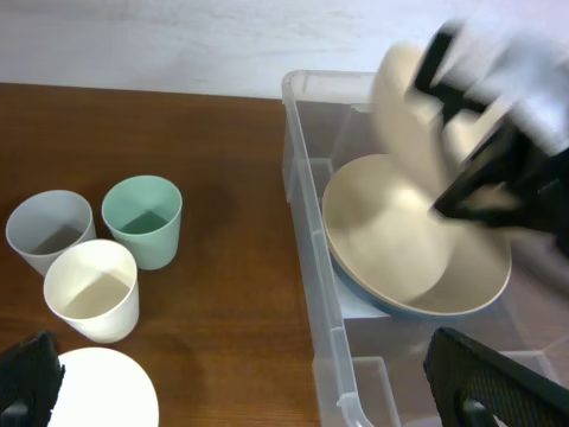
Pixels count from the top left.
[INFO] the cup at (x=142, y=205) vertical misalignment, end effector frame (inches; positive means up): -4.1
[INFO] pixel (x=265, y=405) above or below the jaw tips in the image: below
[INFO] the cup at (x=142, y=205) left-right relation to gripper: left
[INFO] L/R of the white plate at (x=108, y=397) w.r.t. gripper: left
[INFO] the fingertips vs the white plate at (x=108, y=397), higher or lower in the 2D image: higher
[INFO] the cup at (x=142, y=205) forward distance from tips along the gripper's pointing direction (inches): 12.2
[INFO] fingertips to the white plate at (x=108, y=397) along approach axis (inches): 6.2
